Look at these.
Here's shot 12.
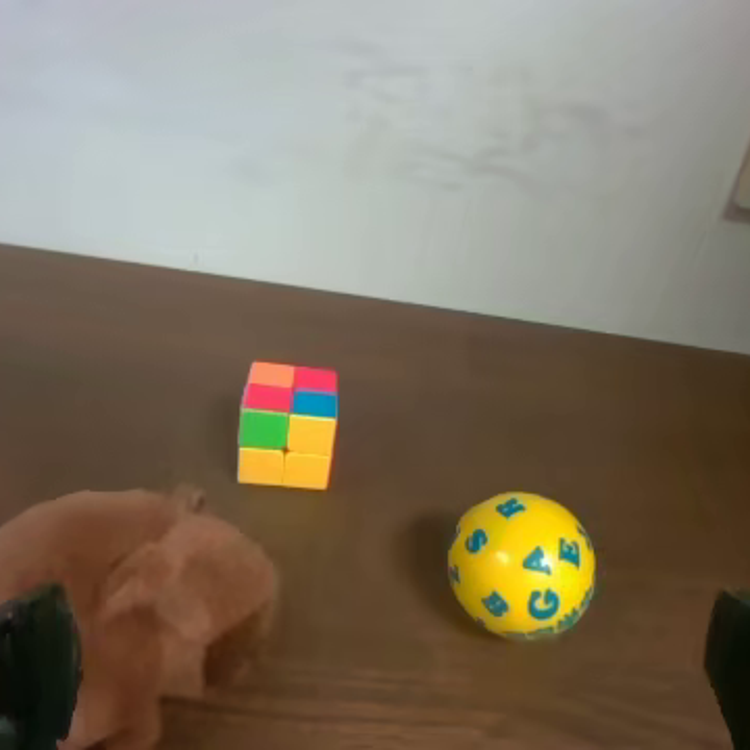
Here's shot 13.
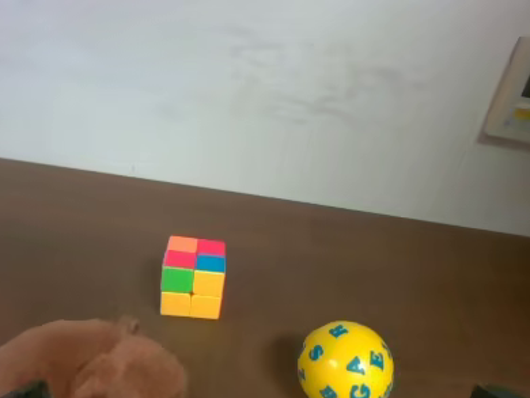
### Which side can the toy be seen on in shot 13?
left

